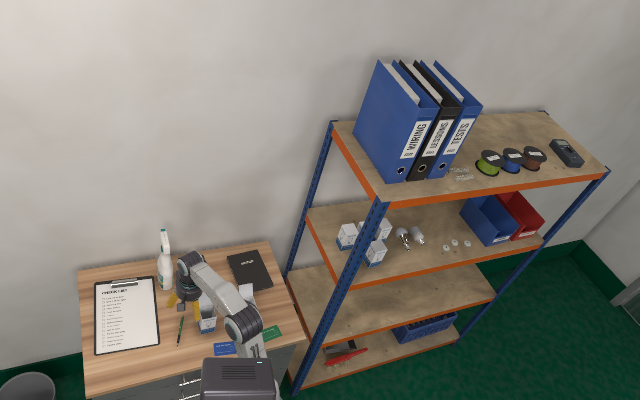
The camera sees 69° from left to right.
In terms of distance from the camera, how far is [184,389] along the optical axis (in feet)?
6.210

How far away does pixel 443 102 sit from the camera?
5.033 feet

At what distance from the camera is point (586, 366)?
128.28 inches

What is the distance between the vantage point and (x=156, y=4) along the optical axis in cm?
126.3

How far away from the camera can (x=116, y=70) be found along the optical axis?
1.355 meters

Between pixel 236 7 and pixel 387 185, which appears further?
pixel 387 185

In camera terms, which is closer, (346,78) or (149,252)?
(346,78)

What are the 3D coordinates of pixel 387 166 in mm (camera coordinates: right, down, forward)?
(231, -115, 1586)

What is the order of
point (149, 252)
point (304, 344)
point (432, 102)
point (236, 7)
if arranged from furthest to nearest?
1. point (304, 344)
2. point (149, 252)
3. point (432, 102)
4. point (236, 7)

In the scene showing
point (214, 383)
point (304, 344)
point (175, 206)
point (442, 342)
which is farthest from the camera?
point (442, 342)

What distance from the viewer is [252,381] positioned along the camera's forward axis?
94.4 cm

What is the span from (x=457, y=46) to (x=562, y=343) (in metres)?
2.570

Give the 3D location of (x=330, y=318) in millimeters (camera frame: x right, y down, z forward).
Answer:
(46, 525, 2049)

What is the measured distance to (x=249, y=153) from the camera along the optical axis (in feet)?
5.873

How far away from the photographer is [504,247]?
7.476 ft

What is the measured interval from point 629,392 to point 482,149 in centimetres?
246.8

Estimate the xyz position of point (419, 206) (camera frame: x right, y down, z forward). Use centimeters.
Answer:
(50.5, 3.3, 234.7)

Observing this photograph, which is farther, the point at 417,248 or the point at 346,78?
the point at 417,248

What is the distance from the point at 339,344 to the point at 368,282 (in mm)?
1030

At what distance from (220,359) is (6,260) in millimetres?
1201

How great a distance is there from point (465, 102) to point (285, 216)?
0.975 metres

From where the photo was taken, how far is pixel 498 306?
11.346 feet

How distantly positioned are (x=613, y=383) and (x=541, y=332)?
545 millimetres
